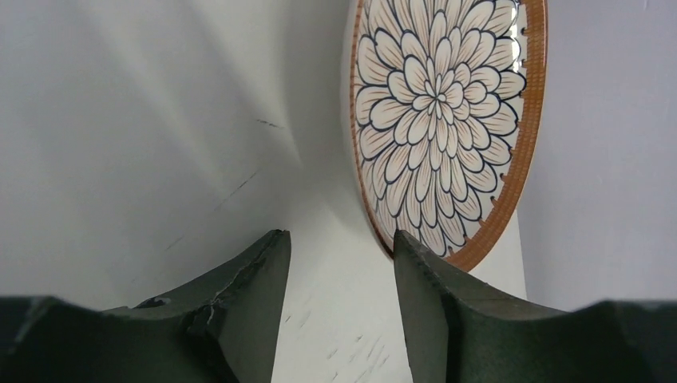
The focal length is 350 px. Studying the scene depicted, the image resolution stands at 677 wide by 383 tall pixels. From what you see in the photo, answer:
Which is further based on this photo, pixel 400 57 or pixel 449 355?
pixel 400 57

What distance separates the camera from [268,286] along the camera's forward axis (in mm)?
113

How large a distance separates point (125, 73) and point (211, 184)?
0.044m

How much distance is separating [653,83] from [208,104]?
31.5 cm

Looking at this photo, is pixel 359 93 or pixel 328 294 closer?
pixel 359 93

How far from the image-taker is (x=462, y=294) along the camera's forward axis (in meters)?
0.079

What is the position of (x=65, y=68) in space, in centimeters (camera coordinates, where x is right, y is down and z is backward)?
(-7.5, -3.4, -9.2)

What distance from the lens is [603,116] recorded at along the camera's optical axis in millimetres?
292

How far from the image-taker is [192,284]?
0.287 feet

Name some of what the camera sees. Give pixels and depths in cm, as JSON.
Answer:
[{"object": "petal-pattern plate", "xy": [443, 120], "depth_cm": 21.2}]

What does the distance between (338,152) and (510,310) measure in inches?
4.76

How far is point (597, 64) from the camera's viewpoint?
0.268 m

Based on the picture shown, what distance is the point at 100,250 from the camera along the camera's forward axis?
10.4 centimetres

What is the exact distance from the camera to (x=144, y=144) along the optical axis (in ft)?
0.358

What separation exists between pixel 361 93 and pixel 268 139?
0.049 meters

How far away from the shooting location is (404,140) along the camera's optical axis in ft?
0.621

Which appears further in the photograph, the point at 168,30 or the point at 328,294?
the point at 328,294

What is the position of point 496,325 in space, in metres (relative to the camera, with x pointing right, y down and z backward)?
(0.022, 0.019, -0.049)
